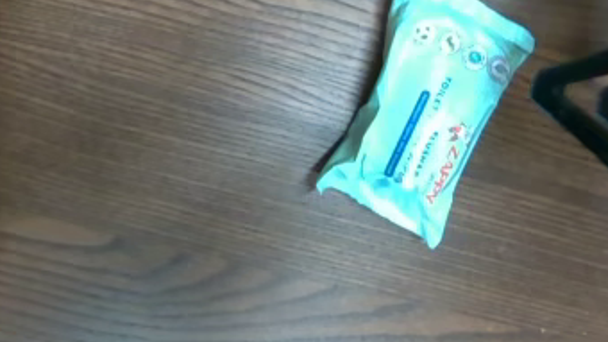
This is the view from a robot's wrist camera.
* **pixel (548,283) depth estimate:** 36.7 cm
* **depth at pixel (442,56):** 31.3 cm
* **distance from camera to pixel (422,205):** 32.1 cm
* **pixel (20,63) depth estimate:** 31.9 cm
